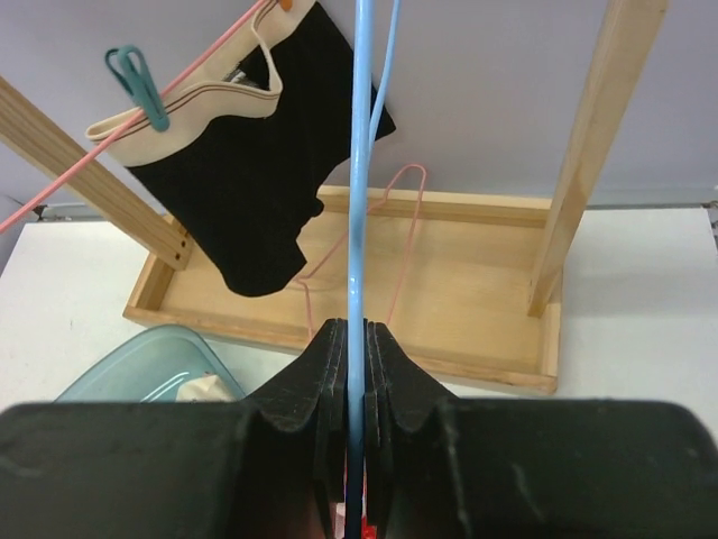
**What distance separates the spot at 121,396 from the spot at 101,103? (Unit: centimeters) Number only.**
38.6

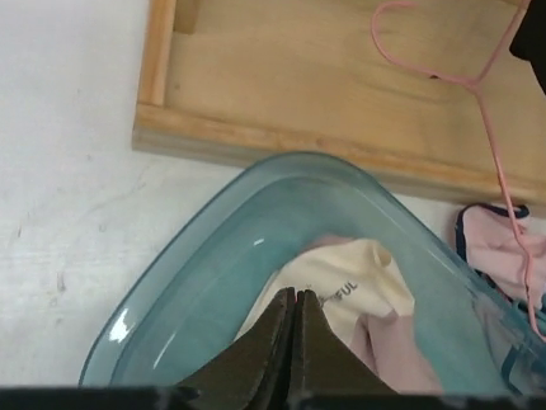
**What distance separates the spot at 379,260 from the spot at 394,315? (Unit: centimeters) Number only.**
4.2

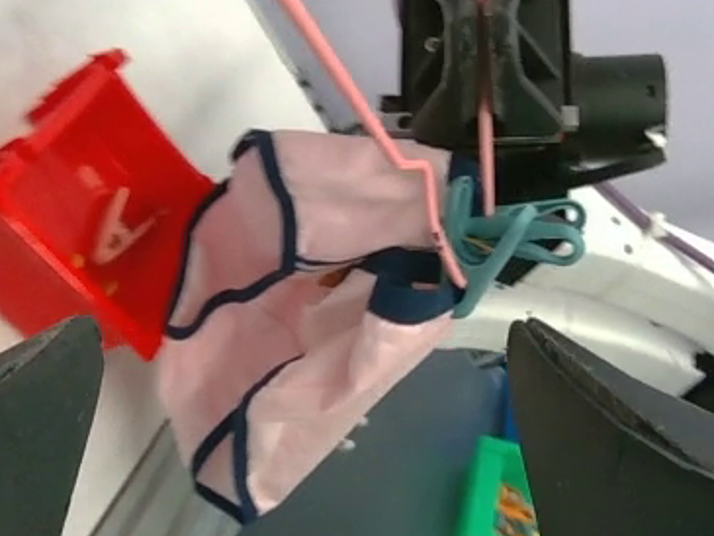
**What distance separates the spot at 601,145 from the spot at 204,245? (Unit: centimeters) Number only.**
21.4

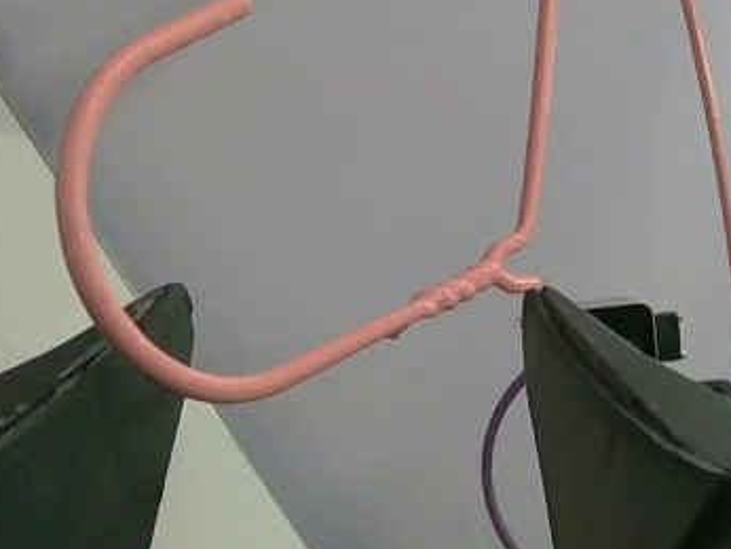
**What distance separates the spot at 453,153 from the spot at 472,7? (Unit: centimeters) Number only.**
13.0

